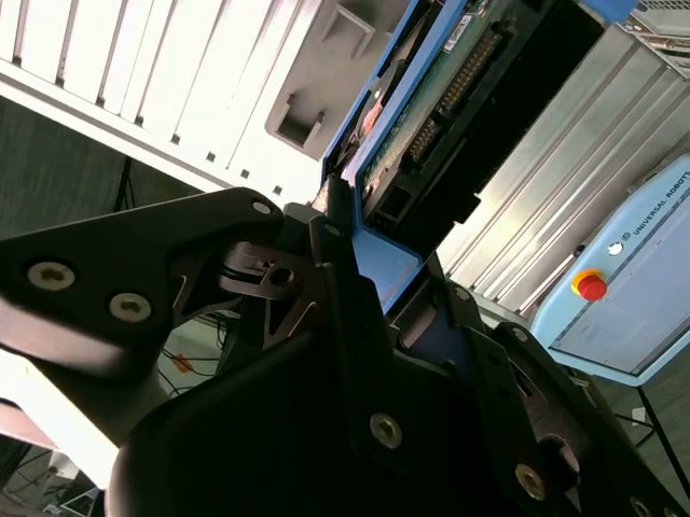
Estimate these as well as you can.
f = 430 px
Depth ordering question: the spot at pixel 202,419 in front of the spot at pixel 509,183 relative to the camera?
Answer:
yep
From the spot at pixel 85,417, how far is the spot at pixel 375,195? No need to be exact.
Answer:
10 centimetres
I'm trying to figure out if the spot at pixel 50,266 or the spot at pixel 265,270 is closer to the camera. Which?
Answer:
the spot at pixel 50,266
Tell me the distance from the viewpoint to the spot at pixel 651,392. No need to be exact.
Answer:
183 centimetres
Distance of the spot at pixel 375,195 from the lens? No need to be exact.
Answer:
13 centimetres
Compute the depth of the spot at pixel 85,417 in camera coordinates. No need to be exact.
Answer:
6 centimetres
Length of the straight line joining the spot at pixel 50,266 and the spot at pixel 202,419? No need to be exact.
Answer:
4 centimetres
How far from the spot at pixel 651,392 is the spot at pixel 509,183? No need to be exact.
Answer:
190 centimetres
